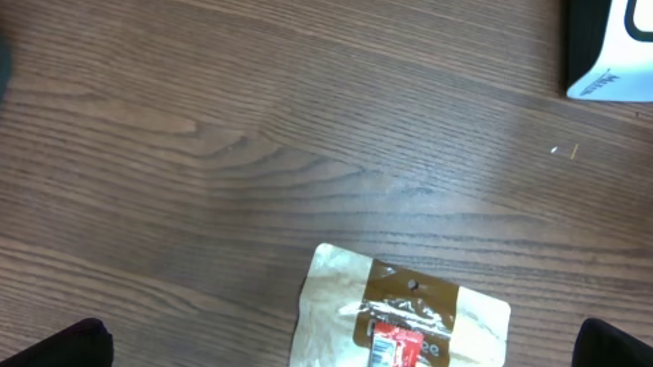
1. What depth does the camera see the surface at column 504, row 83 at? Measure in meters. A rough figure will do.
About 0.34 m
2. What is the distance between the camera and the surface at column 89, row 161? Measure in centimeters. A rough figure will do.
About 33 cm
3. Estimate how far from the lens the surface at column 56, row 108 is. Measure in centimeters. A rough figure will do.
About 34 cm
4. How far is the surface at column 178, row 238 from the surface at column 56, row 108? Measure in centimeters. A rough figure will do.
About 14 cm
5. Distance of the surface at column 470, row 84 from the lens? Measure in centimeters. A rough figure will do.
About 34 cm
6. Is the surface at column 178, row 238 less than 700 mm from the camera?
Yes
